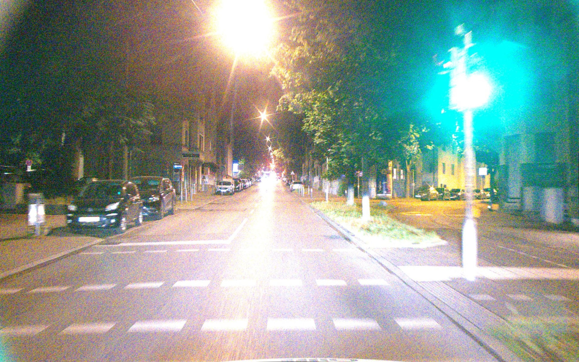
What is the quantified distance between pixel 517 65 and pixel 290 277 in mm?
20770

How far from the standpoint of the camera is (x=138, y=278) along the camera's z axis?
305 inches

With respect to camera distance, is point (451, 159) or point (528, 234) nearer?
point (528, 234)

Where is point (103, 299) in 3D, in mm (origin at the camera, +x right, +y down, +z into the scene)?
(-2534, 1538, 6471)

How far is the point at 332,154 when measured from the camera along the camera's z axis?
27379 mm

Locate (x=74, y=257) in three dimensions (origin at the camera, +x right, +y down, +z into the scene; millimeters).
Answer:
(-4589, 1588, 10169)

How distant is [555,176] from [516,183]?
1.88 m

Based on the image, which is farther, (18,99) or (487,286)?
(18,99)

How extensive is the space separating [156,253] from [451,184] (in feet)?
216

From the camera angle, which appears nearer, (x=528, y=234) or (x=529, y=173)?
(x=528, y=234)

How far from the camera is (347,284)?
722 centimetres

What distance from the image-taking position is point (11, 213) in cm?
2039

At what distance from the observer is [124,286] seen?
722 centimetres

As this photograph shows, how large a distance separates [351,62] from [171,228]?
7700 millimetres

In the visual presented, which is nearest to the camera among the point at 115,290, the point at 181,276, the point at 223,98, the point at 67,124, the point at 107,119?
the point at 115,290

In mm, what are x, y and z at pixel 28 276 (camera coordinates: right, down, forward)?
(-4545, 1596, 8314)

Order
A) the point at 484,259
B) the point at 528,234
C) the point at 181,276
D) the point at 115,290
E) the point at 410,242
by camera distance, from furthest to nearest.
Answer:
the point at 528,234 → the point at 410,242 → the point at 484,259 → the point at 181,276 → the point at 115,290

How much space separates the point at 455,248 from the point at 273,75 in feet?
32.5

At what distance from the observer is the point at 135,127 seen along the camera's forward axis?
2312 cm

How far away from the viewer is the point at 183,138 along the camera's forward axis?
45.3 m

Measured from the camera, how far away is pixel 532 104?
23.3m

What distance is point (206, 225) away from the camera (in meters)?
17.0

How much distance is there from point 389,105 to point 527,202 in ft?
29.6
